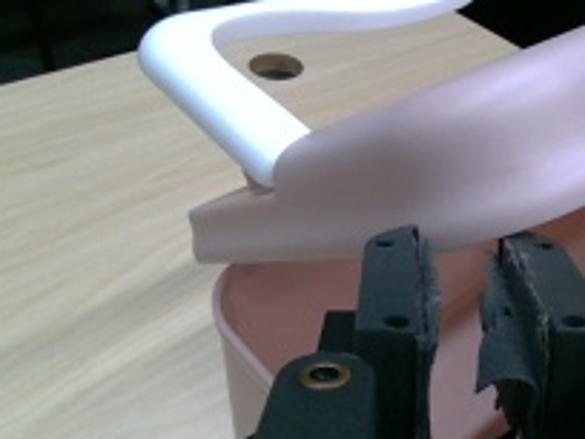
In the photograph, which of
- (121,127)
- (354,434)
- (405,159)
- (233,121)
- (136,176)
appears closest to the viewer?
(354,434)

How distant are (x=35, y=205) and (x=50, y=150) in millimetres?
59

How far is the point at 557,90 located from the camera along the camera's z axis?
0.298 ft

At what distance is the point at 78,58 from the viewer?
1798 mm

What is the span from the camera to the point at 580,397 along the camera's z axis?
69 mm

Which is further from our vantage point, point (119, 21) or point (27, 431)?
point (119, 21)

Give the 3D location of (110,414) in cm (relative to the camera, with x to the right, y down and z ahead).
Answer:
(-9.0, 9.8, 32.9)

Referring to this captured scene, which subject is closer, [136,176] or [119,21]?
[136,176]

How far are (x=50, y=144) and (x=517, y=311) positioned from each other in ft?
1.514

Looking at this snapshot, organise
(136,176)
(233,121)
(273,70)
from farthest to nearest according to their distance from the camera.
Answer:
(273,70)
(136,176)
(233,121)

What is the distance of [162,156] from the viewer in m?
0.485

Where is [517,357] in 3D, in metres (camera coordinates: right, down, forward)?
(0.029, 0.018, 0.077)

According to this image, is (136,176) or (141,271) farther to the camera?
(136,176)

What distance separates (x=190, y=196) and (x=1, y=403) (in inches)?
6.92

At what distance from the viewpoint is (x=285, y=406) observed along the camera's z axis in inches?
2.54

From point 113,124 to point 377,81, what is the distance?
0.754 ft

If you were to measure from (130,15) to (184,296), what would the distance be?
69.85 inches

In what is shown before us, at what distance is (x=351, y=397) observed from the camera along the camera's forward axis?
65 millimetres

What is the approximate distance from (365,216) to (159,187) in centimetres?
35.0

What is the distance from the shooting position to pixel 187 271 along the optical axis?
402 mm

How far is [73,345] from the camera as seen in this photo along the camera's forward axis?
360 millimetres

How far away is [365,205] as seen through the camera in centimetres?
12.4

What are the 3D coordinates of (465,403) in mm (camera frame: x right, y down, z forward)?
(95, 101, 328)
